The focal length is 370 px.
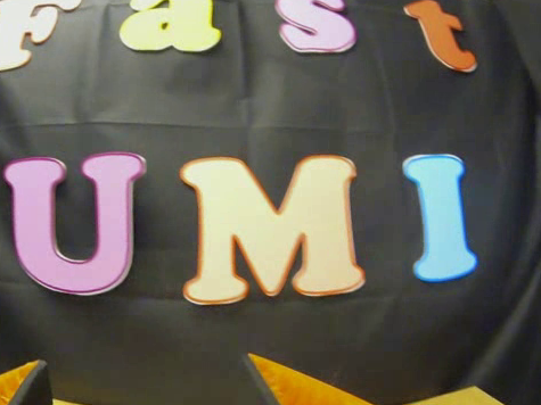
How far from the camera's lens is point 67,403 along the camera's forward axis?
59.2 cm

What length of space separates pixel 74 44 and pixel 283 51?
0.483 metres

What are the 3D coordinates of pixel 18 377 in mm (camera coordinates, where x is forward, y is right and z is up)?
(101, -90, -80)

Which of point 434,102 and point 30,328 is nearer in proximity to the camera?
point 30,328

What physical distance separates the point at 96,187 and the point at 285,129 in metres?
0.394

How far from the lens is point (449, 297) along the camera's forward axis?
2.360 ft

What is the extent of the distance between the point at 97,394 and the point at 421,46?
1.194 meters

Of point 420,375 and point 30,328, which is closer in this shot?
point 30,328

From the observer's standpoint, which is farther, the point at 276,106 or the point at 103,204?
the point at 276,106

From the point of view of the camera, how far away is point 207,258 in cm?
65.0

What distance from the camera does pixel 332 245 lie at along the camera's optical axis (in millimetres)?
691

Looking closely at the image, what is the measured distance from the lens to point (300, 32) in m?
0.769

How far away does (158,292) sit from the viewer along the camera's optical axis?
0.632 m

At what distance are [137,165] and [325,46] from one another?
52.5cm

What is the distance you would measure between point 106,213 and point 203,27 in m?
0.524

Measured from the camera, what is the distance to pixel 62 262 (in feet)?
1.978

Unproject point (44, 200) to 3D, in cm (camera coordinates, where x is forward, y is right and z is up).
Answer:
(61.2, -43.5, 0.4)

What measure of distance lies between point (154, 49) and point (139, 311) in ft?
2.074

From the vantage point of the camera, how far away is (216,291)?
2.124 ft

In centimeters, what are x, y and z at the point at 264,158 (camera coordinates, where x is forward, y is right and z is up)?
(70.1, -0.9, 9.5)

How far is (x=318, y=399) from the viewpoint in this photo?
0.374 feet
